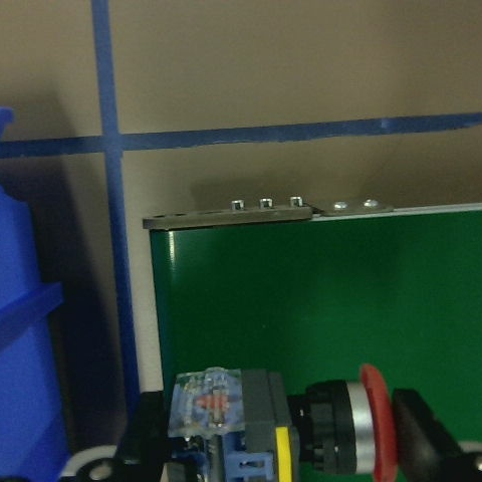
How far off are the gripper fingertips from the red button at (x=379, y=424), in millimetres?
35
